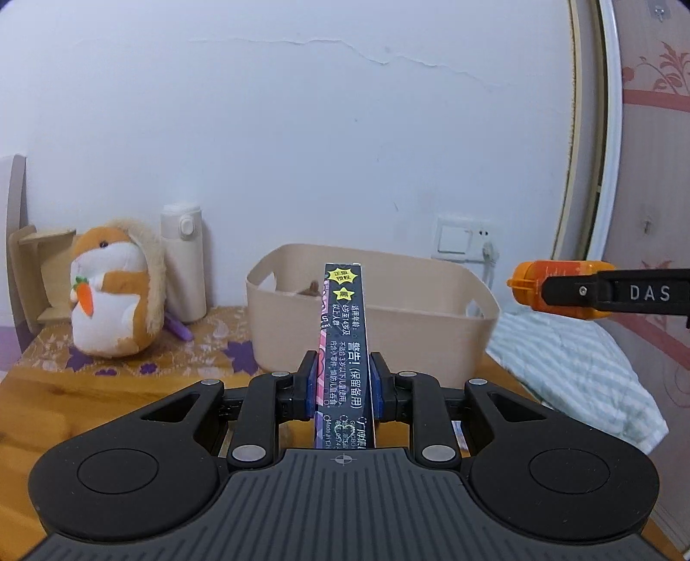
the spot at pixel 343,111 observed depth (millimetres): 469
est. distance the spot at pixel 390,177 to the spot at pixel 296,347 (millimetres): 343
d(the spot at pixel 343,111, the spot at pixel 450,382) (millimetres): 430
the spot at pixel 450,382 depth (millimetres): 350
